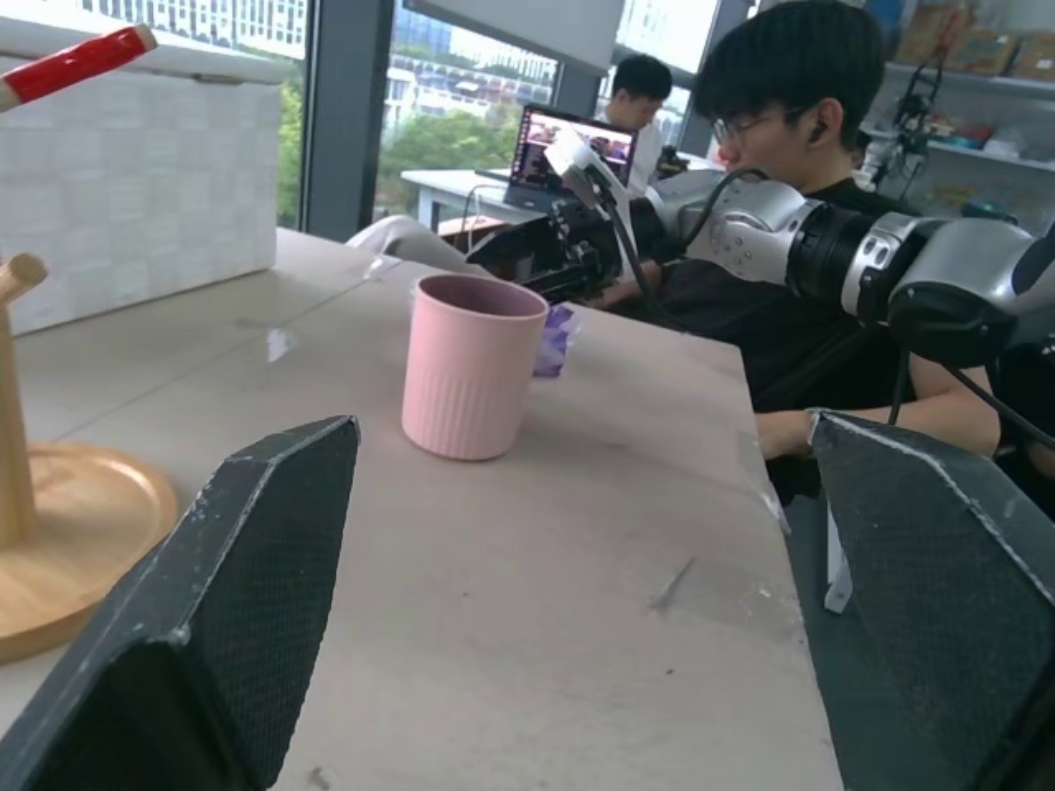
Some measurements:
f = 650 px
nearer item, the person seen at (790,116) vs the mug seen at (473,365): the mug
gripper opening for the mug seen at (473,365): 7.4 cm
the mug seen at (473,365) length estimate: 11.7 cm
